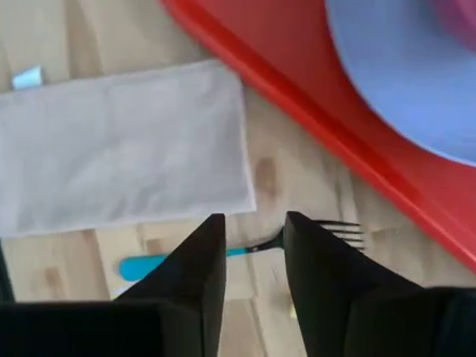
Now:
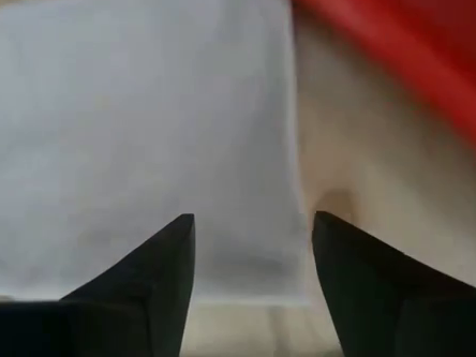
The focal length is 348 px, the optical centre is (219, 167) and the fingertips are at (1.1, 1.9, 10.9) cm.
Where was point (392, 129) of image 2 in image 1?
[288, 130]
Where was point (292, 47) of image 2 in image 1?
[242, 102]
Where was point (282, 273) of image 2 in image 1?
[240, 197]
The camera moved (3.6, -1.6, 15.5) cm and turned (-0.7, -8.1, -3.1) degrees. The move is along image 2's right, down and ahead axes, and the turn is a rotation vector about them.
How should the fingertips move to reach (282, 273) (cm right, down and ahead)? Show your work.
Same point in image 1: (240, 197)
Lens distortion: small
Without the rotation = (240, 197) rotated by (0.7, 8.1, 3.1) degrees = (288, 196)
Parallax in y = 196 - 273 = -77 px
Pixels from centre = 196 - 167 = 29 px
Depth = (focal length · move down - pixels from centre · move ahead) / parallax = (348 · (-1.6) - 29 · 15.5) / (-77) = (-556.8 - 449.5) / (-77) = -1006.3 / (-77) = 13.1 cm
Right of the camera = (x - centre x) · depth / focal length = (282 - 219) · 13.1 / 348 = 2.4 cm
Down from the camera = (y - centre y) · depth / focal length = (273 - 167) · 13.1 / 348 = 4.0 cm
Offset = (right, down, depth) - fingertips = (2.4, 4.0, 13.1) - (1.1, 1.9, 10.9) = (1.3, 2.1, 2.2) cm
Between the fingers? no
